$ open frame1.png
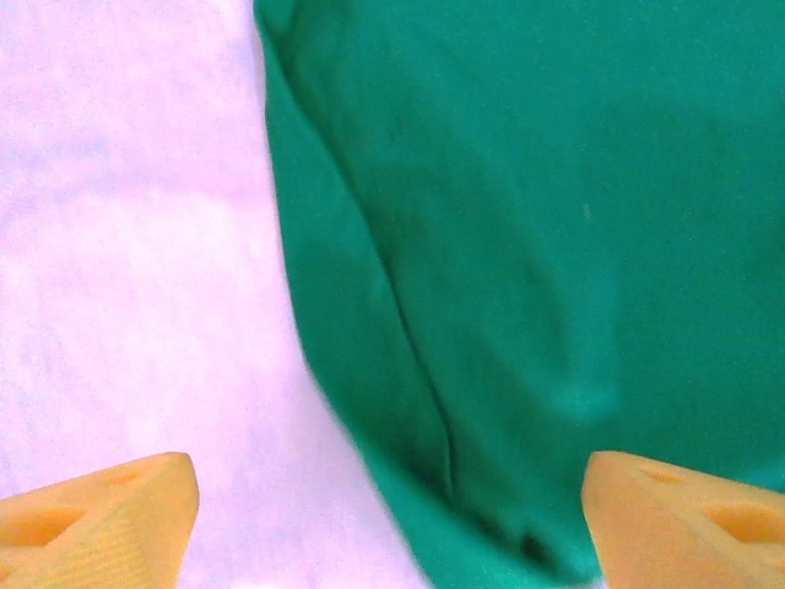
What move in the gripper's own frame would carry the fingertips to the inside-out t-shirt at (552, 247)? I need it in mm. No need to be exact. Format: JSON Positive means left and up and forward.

{"left_mm": -59, "up_mm": 13, "forward_mm": 94}

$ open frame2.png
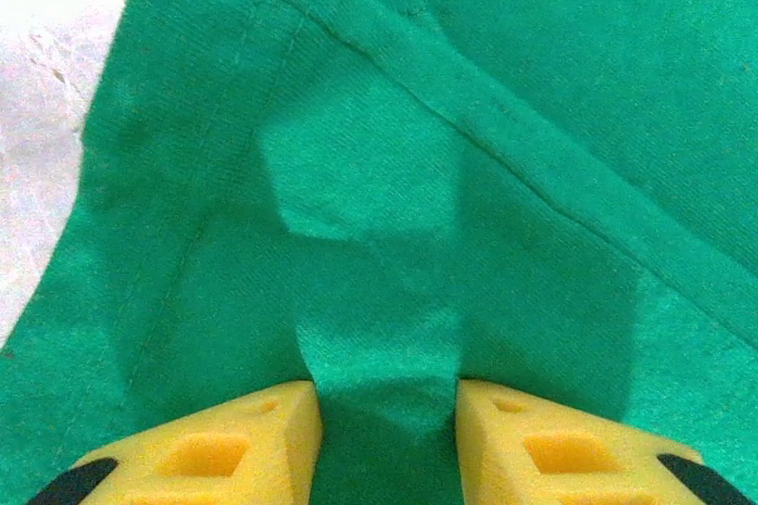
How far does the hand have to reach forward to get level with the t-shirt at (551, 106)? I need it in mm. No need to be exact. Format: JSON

{"result_mm": 19}

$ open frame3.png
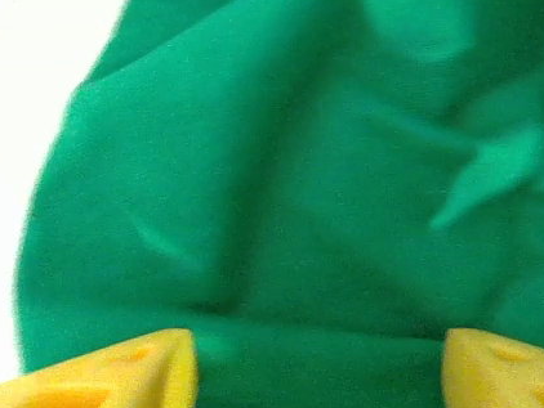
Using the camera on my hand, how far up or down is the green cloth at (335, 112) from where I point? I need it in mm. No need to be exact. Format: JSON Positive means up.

{"up_mm": 40}

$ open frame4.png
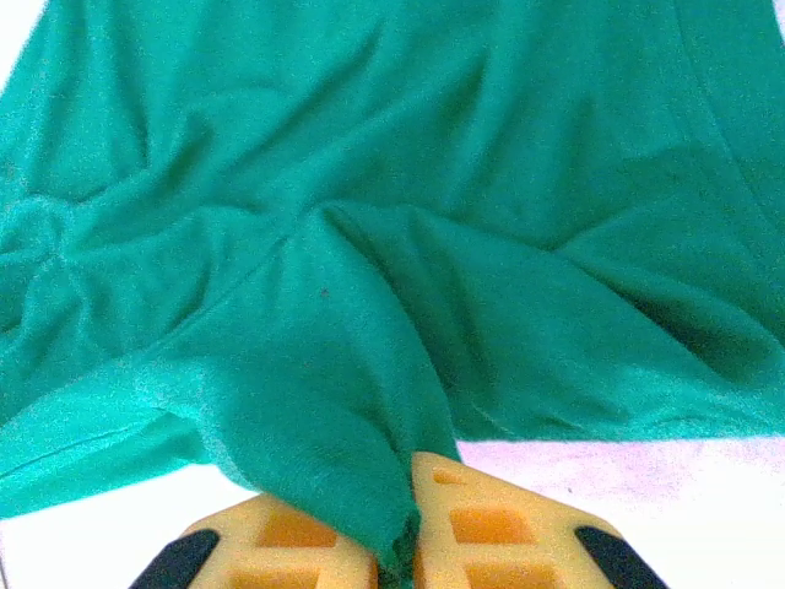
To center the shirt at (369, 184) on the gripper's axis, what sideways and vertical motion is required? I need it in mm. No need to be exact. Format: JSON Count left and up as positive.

{"left_mm": 8, "up_mm": 32}

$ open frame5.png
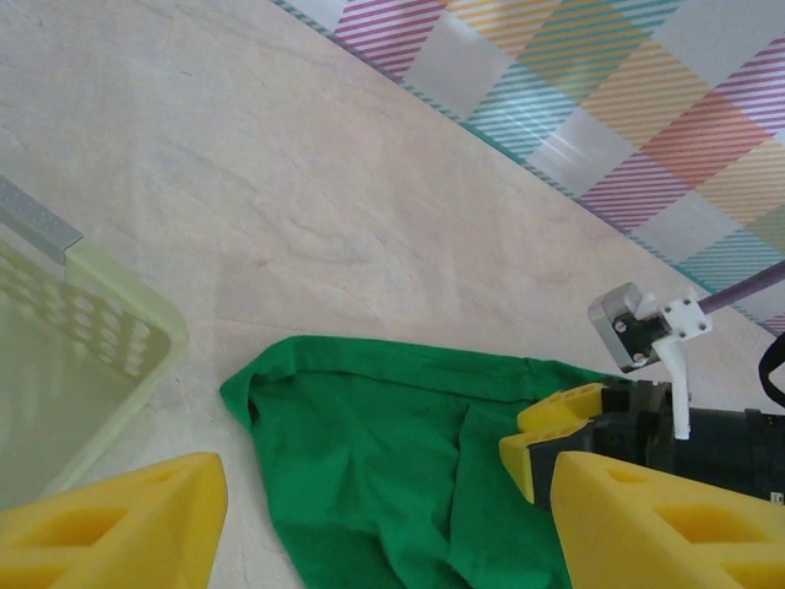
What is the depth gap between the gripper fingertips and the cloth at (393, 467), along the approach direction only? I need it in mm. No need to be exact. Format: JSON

{"result_mm": 148}

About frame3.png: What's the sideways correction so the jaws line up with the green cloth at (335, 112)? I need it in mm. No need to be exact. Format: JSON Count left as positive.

{"left_mm": -3}

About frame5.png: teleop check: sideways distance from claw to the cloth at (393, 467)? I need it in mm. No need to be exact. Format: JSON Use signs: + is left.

{"left_mm": -4}

